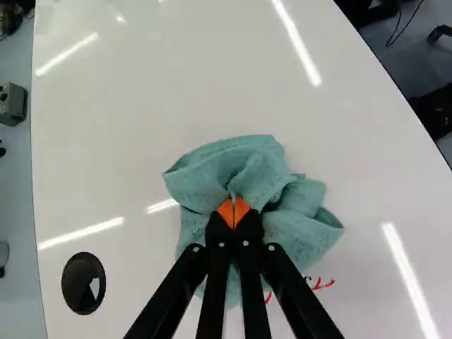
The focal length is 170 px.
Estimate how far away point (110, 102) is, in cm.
28.7
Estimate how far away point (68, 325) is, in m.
0.229
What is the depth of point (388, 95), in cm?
20.7
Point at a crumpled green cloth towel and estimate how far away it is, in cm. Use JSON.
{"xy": [247, 166], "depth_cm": 17.4}
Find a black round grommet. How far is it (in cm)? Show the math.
Position in the image: (83, 283)
Edges: (83, 252), (83, 315)
Size in pixels = 315 - 252 = 63 px
Real size ~ 8.6 cm
Distance from the camera = focal length * real size / size in pixels = 170 * 8.6 / 63 = 23.2 cm
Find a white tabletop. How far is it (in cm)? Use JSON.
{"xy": [142, 92], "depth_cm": 27.7}
